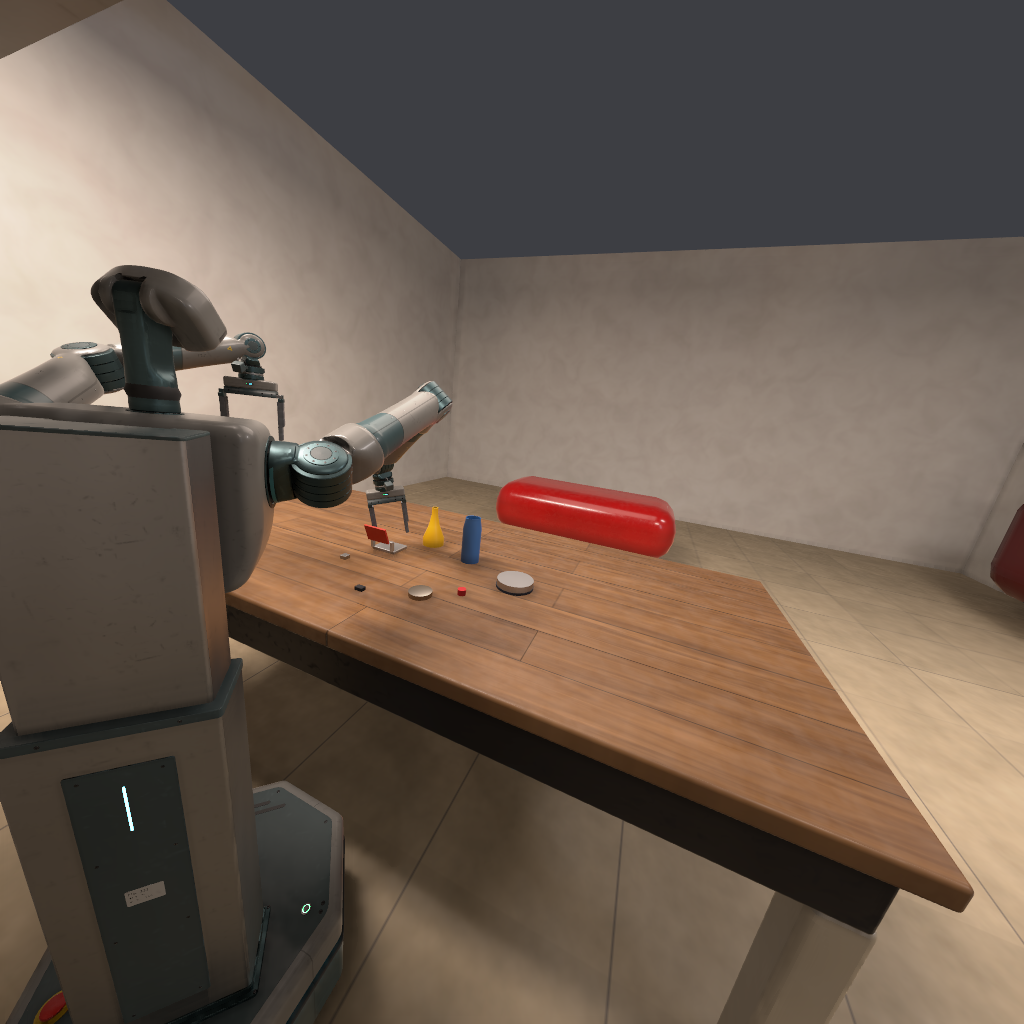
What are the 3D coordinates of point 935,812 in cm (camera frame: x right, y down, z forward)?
(177.3, 125.8, 150.2)

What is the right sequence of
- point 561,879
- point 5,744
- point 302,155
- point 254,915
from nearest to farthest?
point 5,744 < point 254,915 < point 561,879 < point 302,155

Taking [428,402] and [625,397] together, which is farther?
[625,397]

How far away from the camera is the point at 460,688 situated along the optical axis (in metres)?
0.736

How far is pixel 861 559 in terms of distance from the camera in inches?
197.35

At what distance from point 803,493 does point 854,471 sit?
64.4 centimetres

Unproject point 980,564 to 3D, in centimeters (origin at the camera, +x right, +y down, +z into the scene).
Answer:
(606.9, 68.0, 464.8)

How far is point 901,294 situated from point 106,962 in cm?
769.5

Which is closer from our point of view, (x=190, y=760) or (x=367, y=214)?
(x=190, y=760)

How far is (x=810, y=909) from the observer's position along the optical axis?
23.66 inches

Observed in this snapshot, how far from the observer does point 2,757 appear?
0.446 metres

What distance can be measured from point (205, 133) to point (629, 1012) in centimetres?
555.5

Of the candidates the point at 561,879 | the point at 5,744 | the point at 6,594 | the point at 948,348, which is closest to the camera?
the point at 6,594

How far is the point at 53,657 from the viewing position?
453mm

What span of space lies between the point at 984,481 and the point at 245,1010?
780.1 cm

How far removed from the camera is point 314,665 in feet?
3.046

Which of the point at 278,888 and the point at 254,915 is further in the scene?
the point at 278,888

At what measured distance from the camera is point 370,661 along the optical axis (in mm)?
818

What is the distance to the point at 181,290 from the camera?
0.547 m

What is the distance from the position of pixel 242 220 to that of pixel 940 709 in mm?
6428

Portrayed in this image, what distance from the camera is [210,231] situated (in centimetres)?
308.7

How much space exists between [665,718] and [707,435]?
5.896 meters

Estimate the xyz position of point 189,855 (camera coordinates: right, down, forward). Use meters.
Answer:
(-0.518, 0.551, 0.576)
